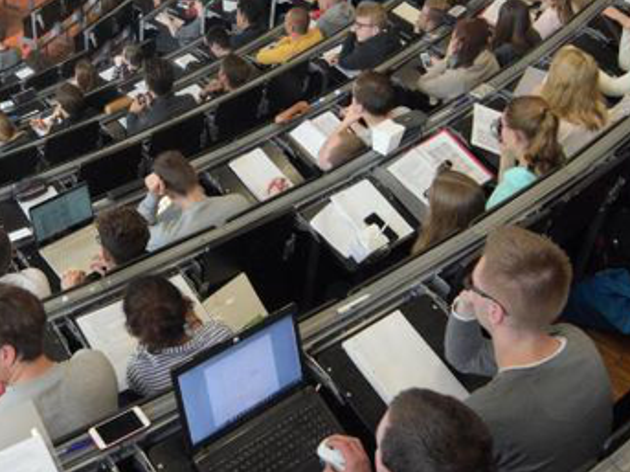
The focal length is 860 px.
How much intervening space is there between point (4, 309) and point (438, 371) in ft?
4.49

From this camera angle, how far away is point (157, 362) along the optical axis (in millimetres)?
2744

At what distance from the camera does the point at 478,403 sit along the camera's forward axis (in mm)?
2508

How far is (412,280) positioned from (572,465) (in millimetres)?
802

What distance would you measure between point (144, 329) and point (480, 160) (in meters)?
2.23

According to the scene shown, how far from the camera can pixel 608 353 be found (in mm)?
4274

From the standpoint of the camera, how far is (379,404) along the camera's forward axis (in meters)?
2.69

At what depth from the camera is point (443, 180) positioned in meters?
3.39

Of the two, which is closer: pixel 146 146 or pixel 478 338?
pixel 478 338

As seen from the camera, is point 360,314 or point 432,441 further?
point 360,314

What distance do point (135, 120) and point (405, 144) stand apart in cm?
244

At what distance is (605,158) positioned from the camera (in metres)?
3.78

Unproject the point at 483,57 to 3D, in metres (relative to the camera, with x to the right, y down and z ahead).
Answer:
(0.99, -1.06, 5.13)

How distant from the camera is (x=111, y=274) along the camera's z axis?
10.6 ft

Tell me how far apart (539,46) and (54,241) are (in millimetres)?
3081

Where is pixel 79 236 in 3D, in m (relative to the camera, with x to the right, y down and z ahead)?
(-1.13, 0.00, 4.05)

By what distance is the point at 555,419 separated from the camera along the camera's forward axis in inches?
98.7

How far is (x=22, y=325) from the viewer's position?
2522mm

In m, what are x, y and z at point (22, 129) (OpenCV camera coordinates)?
(-2.36, -0.85, 6.66)

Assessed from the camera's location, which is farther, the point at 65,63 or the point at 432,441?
the point at 65,63

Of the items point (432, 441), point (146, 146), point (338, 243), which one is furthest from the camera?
point (146, 146)

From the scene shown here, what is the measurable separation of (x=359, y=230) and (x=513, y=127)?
2.60 feet

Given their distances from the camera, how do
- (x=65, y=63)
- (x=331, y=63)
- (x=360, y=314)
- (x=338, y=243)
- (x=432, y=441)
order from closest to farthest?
(x=432, y=441)
(x=360, y=314)
(x=338, y=243)
(x=331, y=63)
(x=65, y=63)
